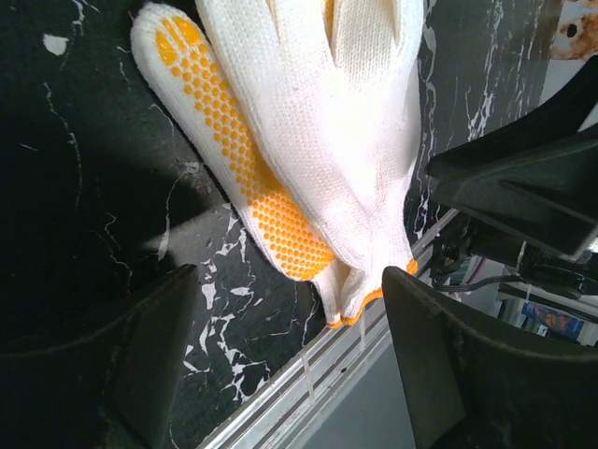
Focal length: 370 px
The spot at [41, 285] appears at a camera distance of 11.6 cm.
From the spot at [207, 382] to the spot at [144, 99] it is 13.9 cm.
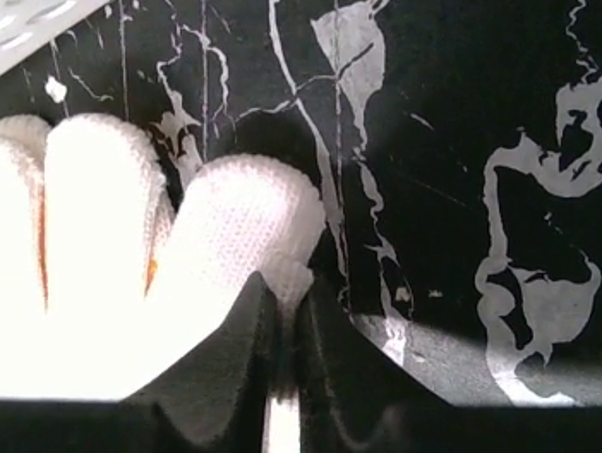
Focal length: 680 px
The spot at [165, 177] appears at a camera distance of 15.4 cm.
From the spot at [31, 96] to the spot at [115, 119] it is 3.4 cm.
